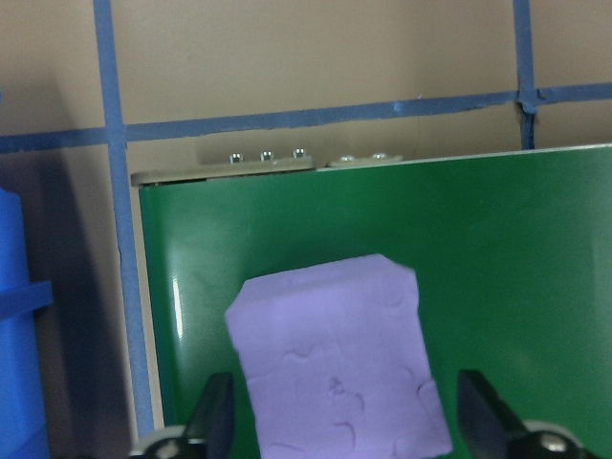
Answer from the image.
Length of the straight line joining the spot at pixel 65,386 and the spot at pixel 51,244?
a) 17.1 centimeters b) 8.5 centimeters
b) 8.5 centimeters
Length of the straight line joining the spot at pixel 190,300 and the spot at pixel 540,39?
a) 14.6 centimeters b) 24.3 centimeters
b) 24.3 centimeters
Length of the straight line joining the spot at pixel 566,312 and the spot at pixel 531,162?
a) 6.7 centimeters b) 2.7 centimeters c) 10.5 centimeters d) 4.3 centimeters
a) 6.7 centimeters
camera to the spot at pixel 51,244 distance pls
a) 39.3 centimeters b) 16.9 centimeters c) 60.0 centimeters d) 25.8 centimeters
d) 25.8 centimeters
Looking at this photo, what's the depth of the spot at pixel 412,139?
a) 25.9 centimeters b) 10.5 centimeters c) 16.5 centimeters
a) 25.9 centimeters
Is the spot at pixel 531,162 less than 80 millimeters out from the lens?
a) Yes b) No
b) No
